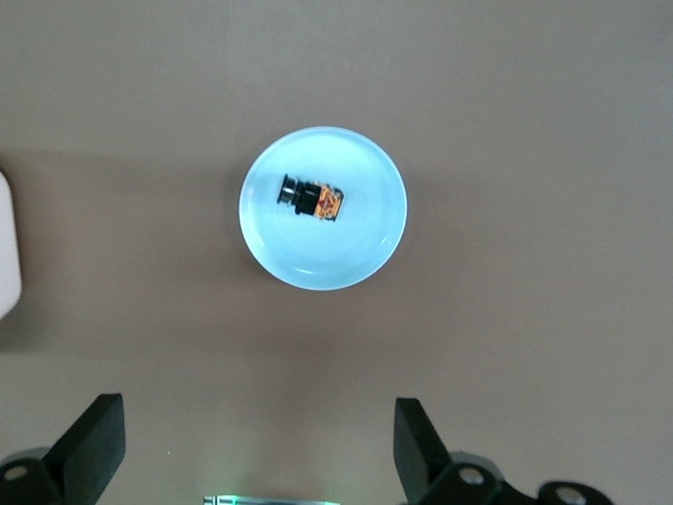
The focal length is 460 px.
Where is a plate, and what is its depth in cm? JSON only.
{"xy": [308, 251], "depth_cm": 54.0}
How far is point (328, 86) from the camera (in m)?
0.49
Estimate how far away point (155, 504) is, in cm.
66.1
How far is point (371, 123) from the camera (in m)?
0.50
